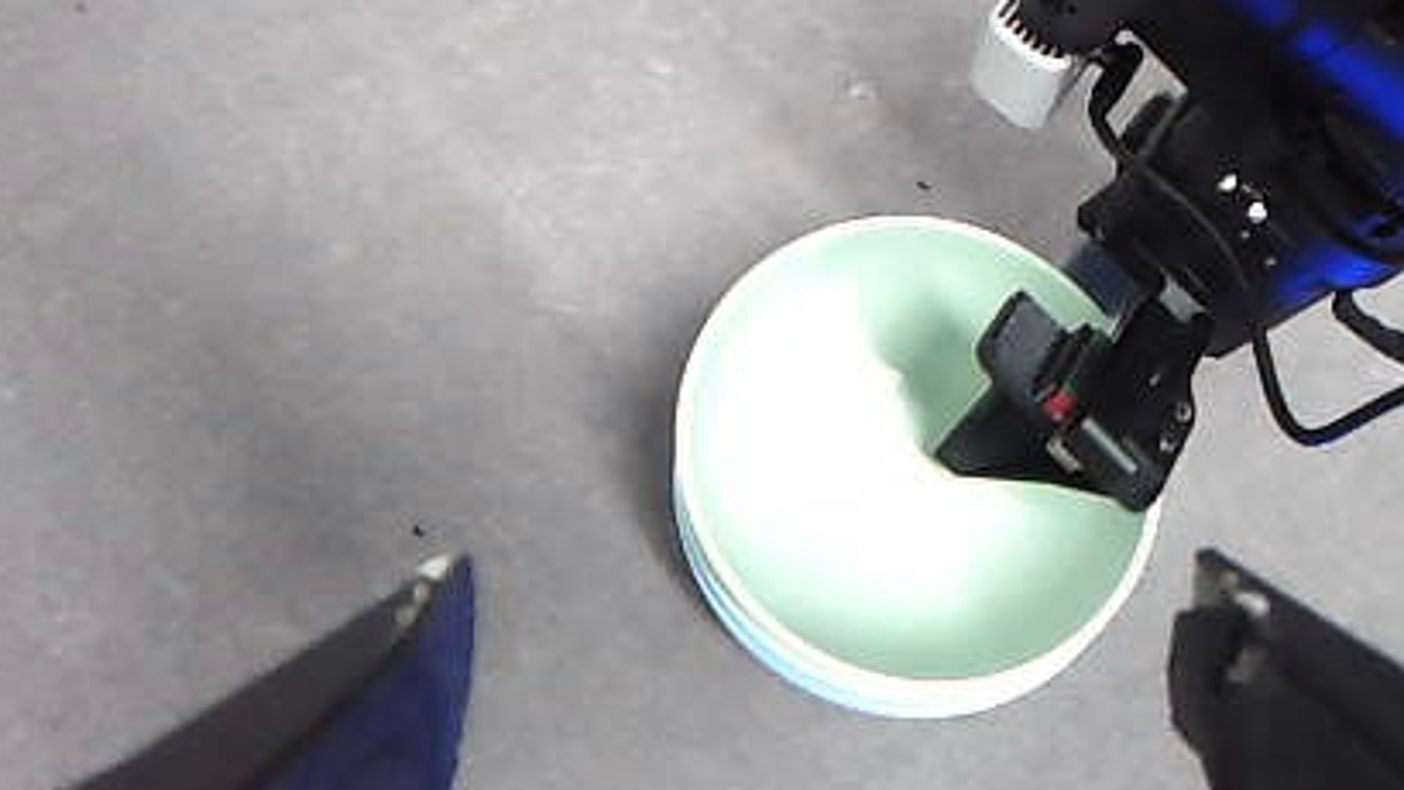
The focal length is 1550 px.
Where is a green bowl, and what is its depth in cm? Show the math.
Location: (897, 585)
Endpoints: (838, 225), (966, 713)
Size in pixels = √((966 − 838)² + (713 − 225)²) = 505 px
True size ≈ 14.8 cm
Depth = focal length × true size ÷ size in pixels = 1550 × 14.8 ÷ 505 = 45.4 cm
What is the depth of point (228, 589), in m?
0.470
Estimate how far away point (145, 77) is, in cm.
55.7
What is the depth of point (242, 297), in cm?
51.9
